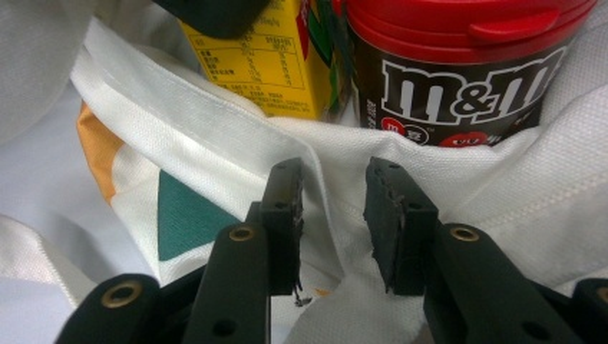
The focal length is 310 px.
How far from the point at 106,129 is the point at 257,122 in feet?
0.31

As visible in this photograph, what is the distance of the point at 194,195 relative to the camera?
112mm

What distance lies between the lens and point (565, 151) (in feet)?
0.26

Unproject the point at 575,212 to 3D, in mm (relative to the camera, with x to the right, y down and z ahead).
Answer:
(62, 9, 70)

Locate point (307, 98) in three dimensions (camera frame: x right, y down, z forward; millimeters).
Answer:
(2, -26, 109)

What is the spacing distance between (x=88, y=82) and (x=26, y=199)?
0.08 m

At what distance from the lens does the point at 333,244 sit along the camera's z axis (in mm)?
91

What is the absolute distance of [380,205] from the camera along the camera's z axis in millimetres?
76

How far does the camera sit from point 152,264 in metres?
0.11

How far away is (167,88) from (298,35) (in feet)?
0.15

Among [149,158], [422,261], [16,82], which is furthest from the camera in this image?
[149,158]

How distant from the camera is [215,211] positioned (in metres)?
0.11

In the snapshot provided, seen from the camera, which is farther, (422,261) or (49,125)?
(49,125)

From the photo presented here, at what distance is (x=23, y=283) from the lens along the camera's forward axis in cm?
13.1

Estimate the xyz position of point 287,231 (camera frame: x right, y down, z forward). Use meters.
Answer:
(-0.003, 0.012, 0.065)

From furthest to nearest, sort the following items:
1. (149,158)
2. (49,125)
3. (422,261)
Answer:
(49,125), (149,158), (422,261)

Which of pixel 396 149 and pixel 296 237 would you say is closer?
pixel 296 237

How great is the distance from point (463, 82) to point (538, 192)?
0.03m

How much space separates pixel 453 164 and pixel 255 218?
0.06m

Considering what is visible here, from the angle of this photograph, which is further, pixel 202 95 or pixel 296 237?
pixel 202 95

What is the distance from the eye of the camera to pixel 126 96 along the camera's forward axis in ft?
0.39

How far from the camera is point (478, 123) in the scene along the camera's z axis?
0.09 m

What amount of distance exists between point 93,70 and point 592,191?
0.538 feet
